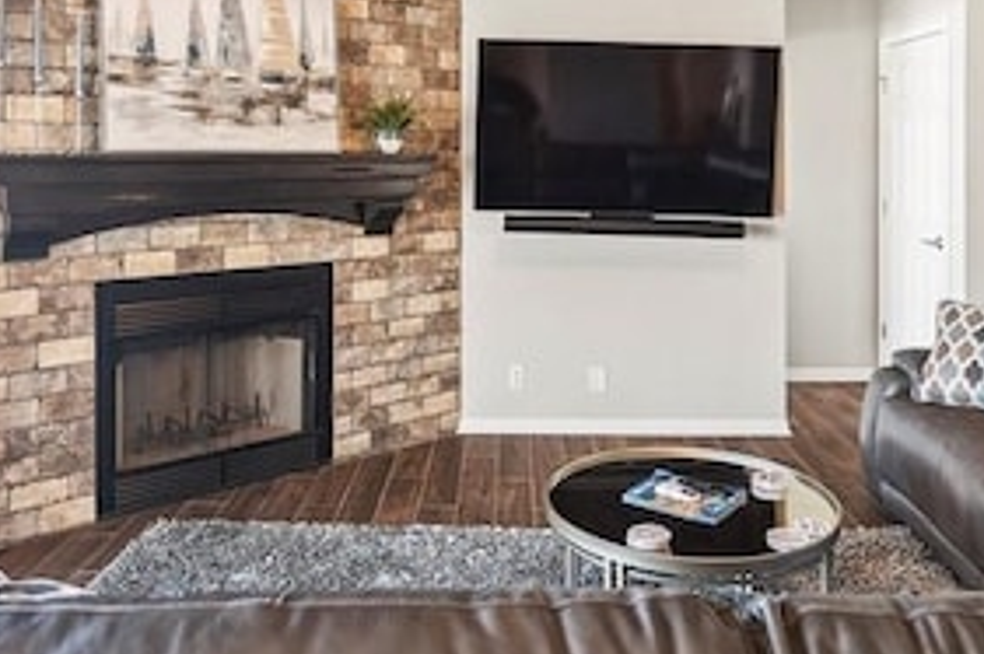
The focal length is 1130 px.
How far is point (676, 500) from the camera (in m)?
3.127
